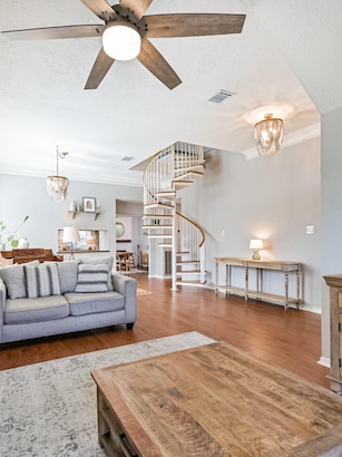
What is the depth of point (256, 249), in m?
4.934
